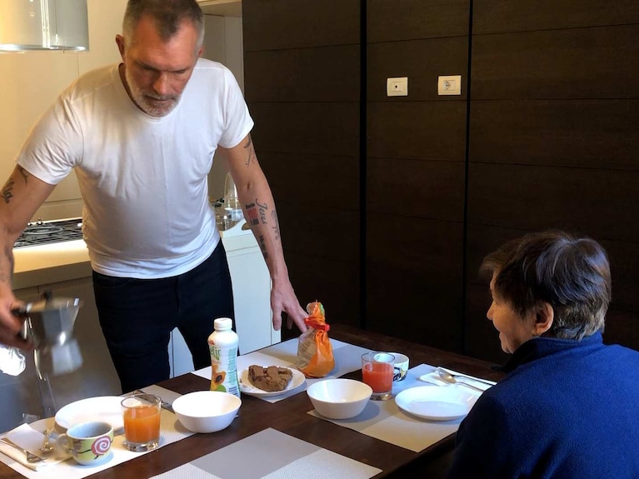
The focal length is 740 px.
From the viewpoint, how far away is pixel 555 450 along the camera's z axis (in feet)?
3.48

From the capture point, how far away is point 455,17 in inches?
134

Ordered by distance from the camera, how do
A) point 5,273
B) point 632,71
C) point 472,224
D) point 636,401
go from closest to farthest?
point 636,401 < point 5,273 < point 632,71 < point 472,224

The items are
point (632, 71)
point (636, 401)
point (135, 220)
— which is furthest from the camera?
point (632, 71)

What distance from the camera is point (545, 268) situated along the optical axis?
1221 mm

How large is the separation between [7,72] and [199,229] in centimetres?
261

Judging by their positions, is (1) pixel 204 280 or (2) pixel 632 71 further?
(2) pixel 632 71

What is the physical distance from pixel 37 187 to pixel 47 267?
63cm

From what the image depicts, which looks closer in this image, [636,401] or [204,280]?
[636,401]

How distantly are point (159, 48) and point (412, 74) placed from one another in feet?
6.79

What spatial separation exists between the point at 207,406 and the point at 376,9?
8.87 feet

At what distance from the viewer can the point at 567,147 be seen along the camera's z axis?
3.13 metres

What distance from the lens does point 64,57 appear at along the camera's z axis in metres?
4.36

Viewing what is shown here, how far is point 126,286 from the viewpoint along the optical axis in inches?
78.3

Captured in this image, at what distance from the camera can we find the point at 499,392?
1114 millimetres

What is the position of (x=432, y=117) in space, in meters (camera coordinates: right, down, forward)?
(0.54, -0.58, 3.56)

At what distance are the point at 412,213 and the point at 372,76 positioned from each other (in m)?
0.72

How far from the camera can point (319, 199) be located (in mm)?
4051

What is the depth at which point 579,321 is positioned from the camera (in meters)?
1.22

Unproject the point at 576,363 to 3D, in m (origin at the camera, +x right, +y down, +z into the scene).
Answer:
(0.39, 0.19, 1.14)

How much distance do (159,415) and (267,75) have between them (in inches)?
123

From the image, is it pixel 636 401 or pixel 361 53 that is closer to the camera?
pixel 636 401

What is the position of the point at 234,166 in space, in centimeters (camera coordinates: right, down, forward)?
(-25, -21, 215)
